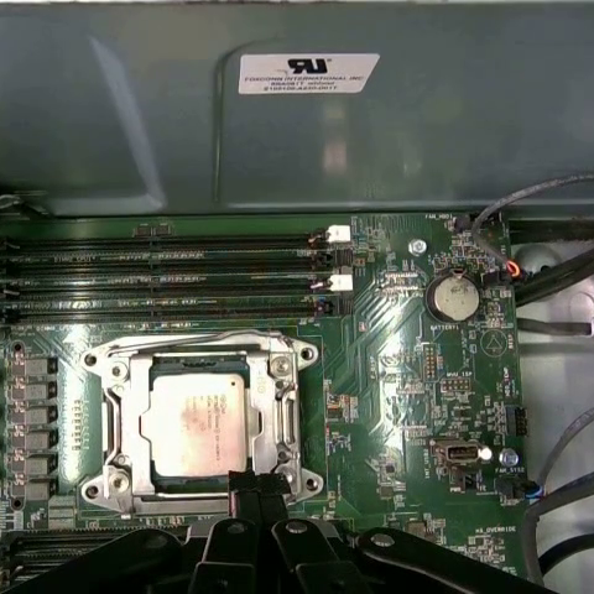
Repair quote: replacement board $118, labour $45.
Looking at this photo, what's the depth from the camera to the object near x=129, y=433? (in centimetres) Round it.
20 cm.
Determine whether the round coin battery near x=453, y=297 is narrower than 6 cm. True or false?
true
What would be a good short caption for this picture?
Robot gripper over a green circuit board
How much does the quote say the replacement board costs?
$118
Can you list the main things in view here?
Circuit board, processor, memory slots, coin battery, cables, label, gripper
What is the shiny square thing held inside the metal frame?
A computer processor (CPU)
